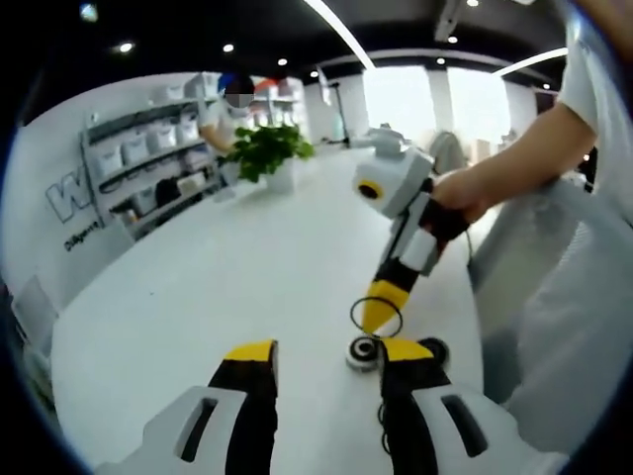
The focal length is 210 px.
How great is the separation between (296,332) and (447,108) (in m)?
5.207

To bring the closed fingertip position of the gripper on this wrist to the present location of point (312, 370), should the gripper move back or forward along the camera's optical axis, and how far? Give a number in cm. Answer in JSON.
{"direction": "forward", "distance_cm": 7.8}

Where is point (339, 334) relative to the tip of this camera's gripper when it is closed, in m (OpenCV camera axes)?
(0.016, 0.048, 0.114)

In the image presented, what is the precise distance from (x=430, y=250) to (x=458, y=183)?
8.9 centimetres

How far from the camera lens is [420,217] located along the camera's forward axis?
16.4 cm

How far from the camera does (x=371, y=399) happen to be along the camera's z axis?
15.5 centimetres

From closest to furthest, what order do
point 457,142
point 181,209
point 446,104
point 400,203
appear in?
point 400,203 < point 457,142 < point 181,209 < point 446,104

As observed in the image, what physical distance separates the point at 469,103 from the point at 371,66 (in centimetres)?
237.7

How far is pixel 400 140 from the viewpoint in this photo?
0.177 meters

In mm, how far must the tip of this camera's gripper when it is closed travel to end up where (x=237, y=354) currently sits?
54

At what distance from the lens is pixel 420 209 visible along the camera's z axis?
0.167m

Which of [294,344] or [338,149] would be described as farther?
[338,149]

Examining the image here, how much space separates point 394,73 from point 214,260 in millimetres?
5273

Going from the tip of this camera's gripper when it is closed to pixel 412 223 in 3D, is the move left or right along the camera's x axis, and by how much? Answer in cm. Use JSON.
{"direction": "right", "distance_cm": 7.4}

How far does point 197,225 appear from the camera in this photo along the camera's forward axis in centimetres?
68.8

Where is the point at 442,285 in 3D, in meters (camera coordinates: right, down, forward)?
(0.170, 0.059, 0.261)

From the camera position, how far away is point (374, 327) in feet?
0.527

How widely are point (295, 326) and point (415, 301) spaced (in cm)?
16.0

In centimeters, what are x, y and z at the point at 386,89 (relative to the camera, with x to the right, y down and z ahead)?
(144.0, -351.3, 369.6)

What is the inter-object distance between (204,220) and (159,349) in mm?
599

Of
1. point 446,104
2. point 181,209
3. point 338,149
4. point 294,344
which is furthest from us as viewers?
point 446,104

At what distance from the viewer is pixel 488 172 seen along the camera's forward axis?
0.164 meters

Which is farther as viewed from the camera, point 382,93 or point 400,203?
point 382,93

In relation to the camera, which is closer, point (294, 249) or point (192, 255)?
point (294, 249)

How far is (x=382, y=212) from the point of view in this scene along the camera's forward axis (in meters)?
0.222

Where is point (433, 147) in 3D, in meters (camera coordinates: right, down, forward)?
(0.549, -0.476, 0.863)

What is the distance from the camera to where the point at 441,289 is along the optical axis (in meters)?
0.256
